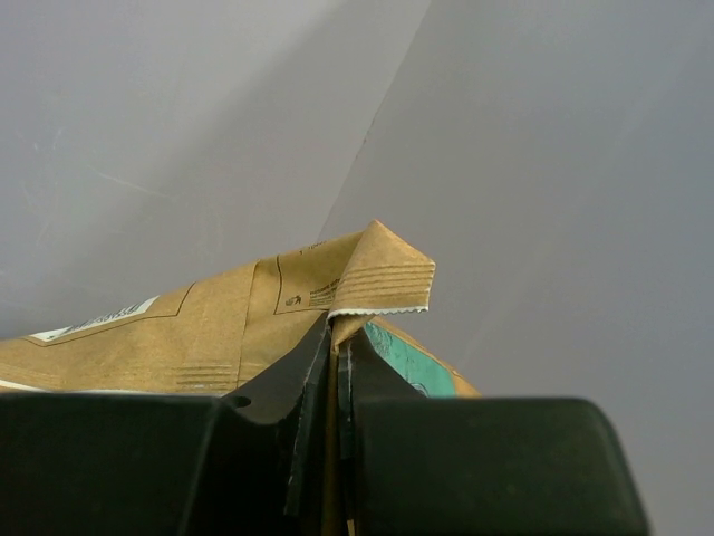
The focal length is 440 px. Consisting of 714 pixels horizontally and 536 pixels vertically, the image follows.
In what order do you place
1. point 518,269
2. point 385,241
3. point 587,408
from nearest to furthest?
point 587,408 < point 385,241 < point 518,269

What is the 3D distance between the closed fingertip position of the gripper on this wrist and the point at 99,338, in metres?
0.09

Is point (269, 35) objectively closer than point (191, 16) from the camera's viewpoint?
No

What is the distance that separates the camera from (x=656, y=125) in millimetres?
399

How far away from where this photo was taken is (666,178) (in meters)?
0.39

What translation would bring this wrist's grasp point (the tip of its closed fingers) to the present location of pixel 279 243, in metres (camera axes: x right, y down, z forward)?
(-0.136, -0.073, 0.651)

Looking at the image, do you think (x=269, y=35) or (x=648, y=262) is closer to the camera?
(x=648, y=262)

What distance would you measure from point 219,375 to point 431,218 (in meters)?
0.50

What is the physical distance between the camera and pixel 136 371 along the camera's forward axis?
0.469 feet

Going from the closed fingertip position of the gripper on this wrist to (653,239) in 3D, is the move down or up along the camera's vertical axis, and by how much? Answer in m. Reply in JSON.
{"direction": "up", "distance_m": 0.048}

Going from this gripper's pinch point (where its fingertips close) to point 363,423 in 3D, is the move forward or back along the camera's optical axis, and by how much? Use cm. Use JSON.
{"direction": "back", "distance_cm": 11.6}

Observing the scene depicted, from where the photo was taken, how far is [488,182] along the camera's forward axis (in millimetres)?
543

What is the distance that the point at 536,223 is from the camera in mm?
483

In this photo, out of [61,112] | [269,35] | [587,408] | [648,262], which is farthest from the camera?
[269,35]

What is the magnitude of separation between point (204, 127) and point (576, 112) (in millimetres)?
489

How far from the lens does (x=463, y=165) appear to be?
0.58 metres

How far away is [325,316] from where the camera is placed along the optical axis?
0.455ft

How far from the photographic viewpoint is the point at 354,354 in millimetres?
104

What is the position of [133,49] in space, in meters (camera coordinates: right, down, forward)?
(-0.284, -0.285, 0.547)

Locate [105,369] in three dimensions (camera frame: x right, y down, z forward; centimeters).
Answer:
(-8.4, 3.1, 14.5)

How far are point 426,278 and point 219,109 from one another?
2.014 ft

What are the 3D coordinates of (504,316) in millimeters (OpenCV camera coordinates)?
(168, 48, 496)

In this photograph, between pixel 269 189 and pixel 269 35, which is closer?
pixel 269 35

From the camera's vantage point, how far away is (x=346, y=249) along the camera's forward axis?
16.5cm

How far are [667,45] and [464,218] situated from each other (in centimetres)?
26.2

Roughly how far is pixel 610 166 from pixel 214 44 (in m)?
0.51
